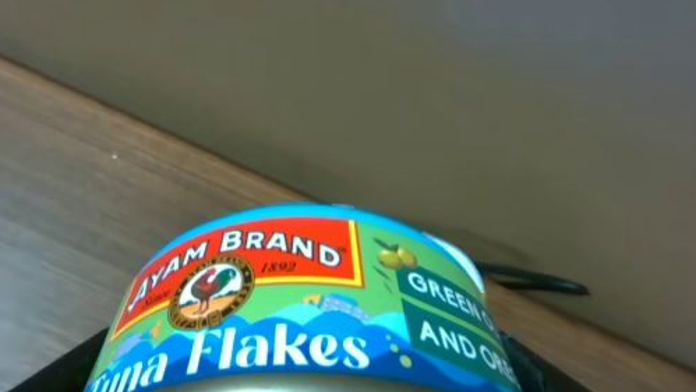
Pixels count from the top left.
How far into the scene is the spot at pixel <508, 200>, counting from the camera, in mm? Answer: 274
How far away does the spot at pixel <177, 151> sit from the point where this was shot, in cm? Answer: 29.4
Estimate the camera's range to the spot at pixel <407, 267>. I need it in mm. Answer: 73
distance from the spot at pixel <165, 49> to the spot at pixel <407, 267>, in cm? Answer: 24.3
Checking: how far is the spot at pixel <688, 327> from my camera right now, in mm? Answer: 309
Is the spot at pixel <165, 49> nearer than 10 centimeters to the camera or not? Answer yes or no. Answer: no
